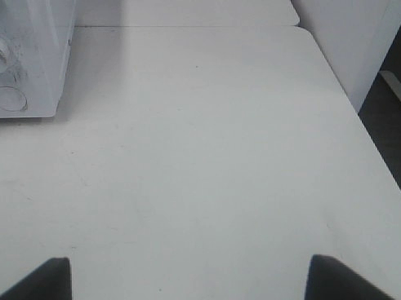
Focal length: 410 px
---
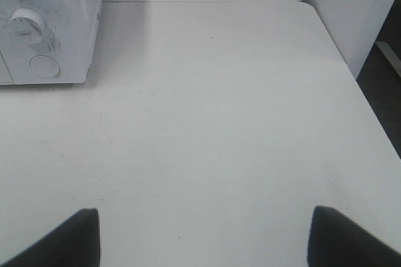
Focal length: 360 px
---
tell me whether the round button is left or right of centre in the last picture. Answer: left
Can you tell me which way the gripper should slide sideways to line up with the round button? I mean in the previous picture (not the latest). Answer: left
